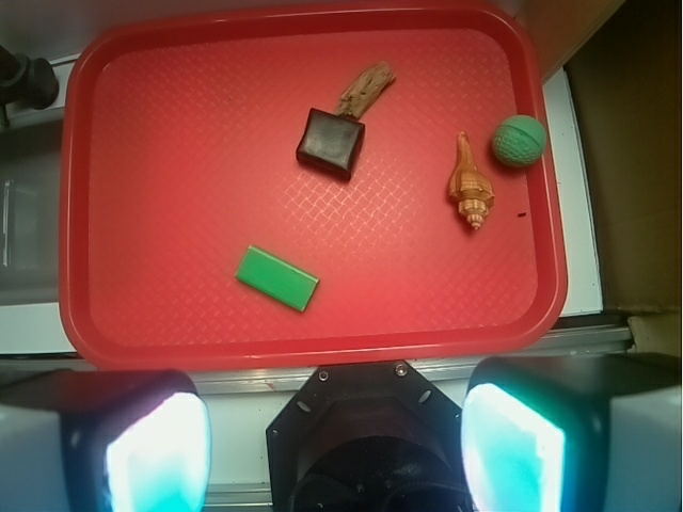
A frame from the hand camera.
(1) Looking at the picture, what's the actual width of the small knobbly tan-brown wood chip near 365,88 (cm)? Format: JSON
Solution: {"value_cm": 2.4}
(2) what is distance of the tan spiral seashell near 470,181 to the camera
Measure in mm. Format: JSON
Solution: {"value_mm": 270}
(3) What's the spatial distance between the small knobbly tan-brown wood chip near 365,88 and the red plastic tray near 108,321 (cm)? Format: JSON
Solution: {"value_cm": 29.2}
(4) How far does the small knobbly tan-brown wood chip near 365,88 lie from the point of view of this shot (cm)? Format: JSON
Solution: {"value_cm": 29.1}
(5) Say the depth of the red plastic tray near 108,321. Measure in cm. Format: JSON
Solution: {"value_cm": 28.9}
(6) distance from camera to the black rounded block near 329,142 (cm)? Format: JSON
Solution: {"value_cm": 28.1}
